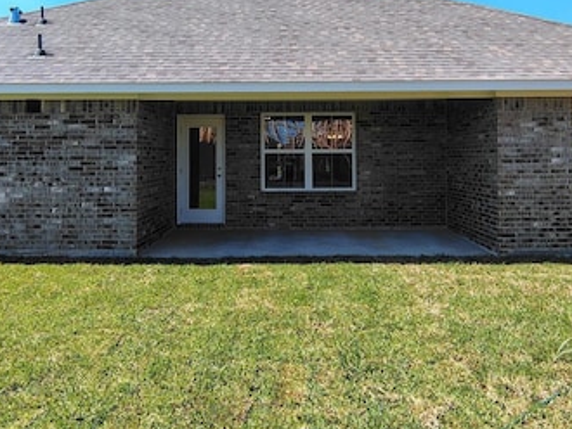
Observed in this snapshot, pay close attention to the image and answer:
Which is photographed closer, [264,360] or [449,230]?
[264,360]

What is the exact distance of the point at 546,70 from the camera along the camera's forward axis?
8.20 metres

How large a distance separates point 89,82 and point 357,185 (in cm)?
577

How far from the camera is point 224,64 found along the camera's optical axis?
8502mm

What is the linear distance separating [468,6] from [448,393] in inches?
395

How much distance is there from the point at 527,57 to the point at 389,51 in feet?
7.51

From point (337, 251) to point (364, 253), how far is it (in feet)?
1.52

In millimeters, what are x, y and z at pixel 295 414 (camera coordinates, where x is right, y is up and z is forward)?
(64, -1299, 3722)

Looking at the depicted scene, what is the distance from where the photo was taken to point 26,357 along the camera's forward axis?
183 inches

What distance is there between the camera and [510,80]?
7.94 meters

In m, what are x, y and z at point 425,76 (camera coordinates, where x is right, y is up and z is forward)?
(2.17, 2.16, 8.08)

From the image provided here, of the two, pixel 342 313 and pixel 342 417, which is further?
pixel 342 313

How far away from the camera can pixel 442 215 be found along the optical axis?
1120cm

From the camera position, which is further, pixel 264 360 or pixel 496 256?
pixel 496 256

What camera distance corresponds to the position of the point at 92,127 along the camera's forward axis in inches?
331

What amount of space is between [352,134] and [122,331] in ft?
23.3

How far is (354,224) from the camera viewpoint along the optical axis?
11281 mm

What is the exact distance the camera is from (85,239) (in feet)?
28.3

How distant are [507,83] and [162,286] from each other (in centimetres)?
582

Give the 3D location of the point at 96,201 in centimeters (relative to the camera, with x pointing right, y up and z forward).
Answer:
(-304, 24, 857)

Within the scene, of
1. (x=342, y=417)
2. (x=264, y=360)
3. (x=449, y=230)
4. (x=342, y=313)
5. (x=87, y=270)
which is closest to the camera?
(x=342, y=417)

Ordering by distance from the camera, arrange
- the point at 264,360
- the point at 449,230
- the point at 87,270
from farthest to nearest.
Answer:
the point at 449,230 → the point at 87,270 → the point at 264,360

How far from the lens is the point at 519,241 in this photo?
8.58 metres
